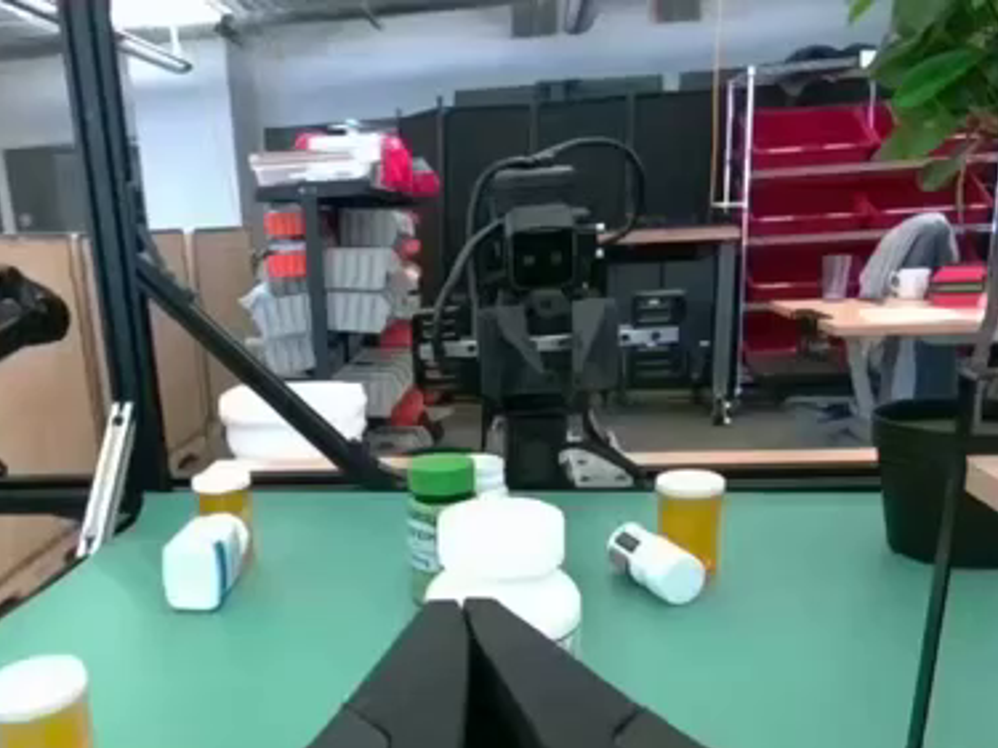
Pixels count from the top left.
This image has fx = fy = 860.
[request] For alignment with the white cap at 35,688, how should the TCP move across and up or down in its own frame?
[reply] left: 15.6 cm; down: 15.6 cm
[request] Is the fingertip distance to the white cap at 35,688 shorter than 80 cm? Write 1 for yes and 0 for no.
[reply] 1
